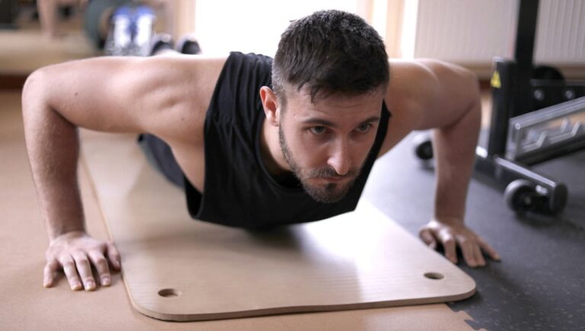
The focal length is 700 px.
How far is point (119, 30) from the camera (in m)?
3.664
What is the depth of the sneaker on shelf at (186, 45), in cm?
260.2
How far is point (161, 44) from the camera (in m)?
2.629
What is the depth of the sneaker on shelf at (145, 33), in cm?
362.1
